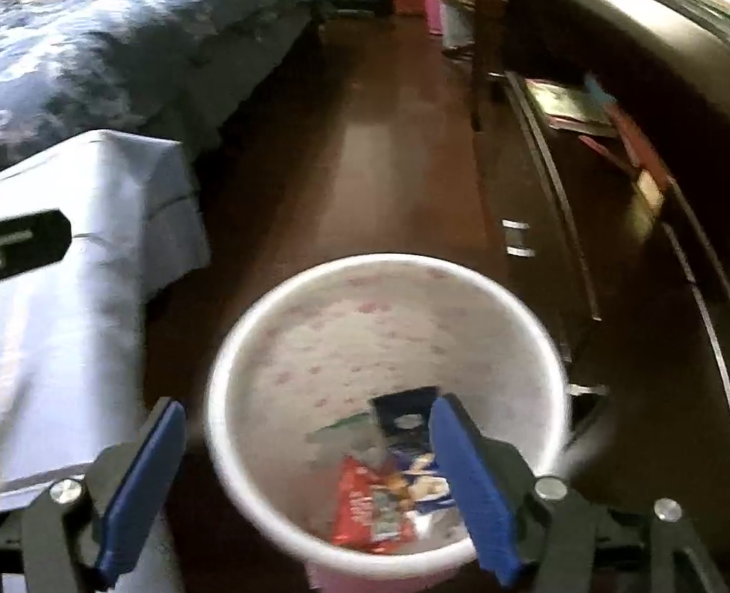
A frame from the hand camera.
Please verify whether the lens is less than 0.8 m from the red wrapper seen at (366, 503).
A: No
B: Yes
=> B
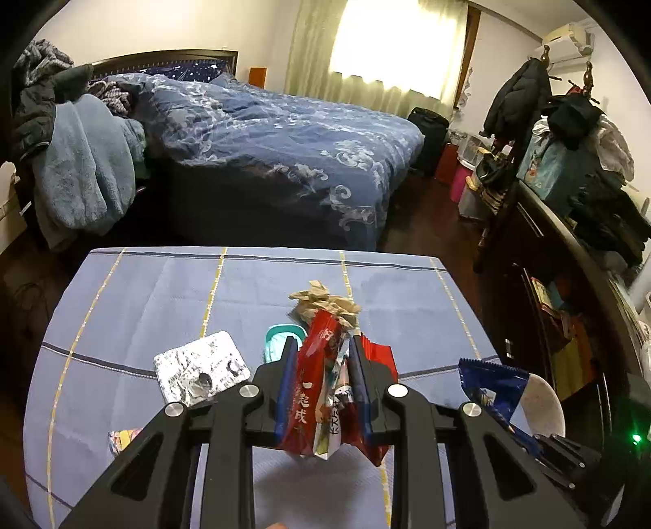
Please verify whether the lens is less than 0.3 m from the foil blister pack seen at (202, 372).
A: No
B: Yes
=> B
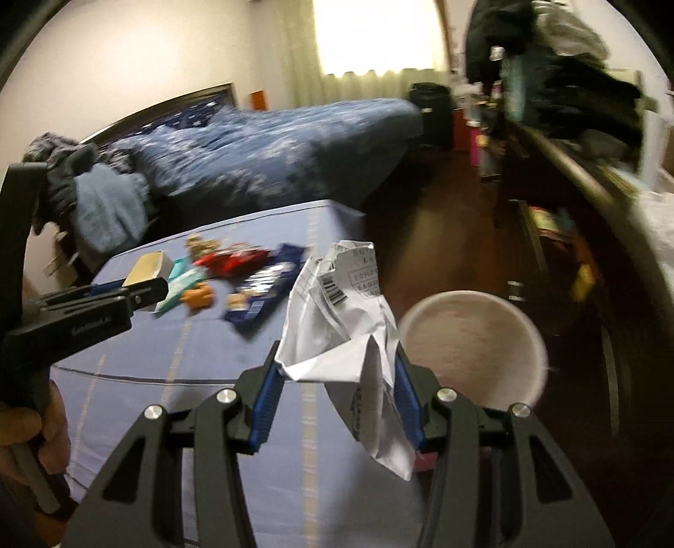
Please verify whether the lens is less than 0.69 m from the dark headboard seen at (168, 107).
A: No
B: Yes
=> A
